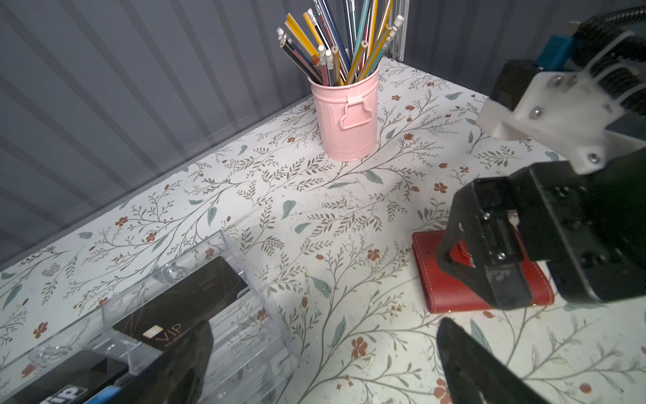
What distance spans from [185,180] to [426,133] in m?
0.41

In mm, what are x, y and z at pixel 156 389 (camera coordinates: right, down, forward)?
(-47, 49, 64)

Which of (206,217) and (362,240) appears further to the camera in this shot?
(206,217)

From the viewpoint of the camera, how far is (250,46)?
407 mm

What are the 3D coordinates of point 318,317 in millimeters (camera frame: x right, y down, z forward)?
(-5, 112, 236)

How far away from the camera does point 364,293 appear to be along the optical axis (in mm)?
242

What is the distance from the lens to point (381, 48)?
0.772 ft

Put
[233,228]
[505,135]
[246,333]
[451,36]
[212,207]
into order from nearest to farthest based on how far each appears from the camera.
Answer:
[505,135], [246,333], [233,228], [212,207], [451,36]

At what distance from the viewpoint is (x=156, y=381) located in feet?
0.21

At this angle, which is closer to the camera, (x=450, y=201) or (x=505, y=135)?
(x=505, y=135)

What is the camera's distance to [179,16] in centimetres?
33.2

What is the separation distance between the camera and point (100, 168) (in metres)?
0.38

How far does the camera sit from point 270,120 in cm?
46.0

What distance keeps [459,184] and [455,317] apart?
0.522 feet

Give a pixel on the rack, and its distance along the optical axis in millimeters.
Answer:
[255,315], 247 millimeters

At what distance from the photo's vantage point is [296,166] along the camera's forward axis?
1.217 ft

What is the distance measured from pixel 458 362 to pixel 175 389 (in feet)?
0.31

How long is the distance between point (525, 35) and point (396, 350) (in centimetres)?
48.0
